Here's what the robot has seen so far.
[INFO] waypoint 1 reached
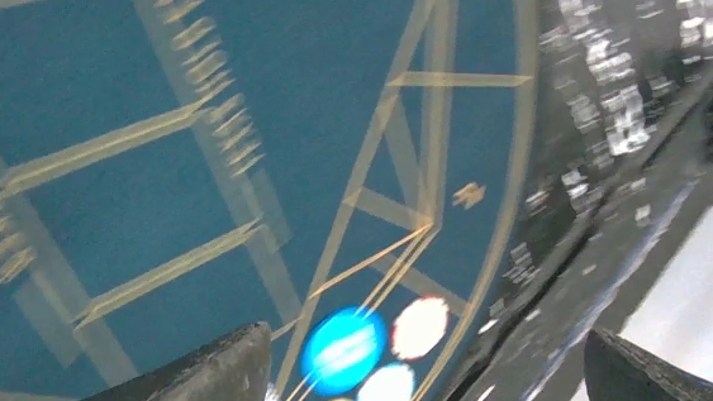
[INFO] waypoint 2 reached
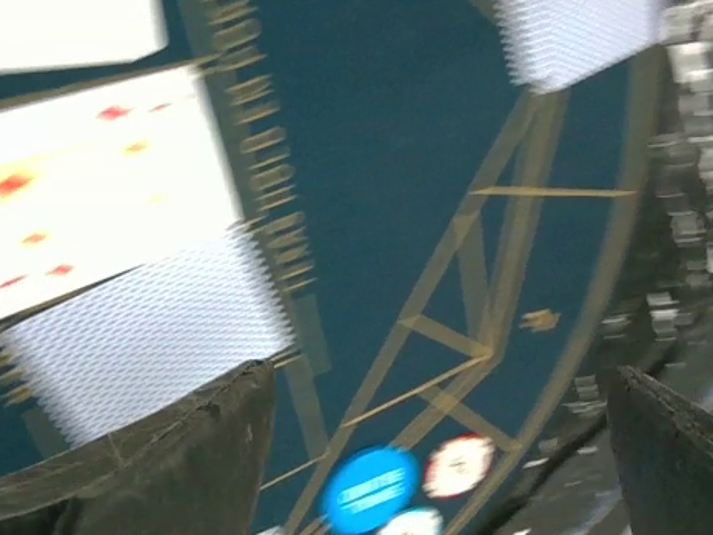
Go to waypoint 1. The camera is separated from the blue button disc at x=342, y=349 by 33.5 cm.
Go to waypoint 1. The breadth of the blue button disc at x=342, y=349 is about 6.1 cm.
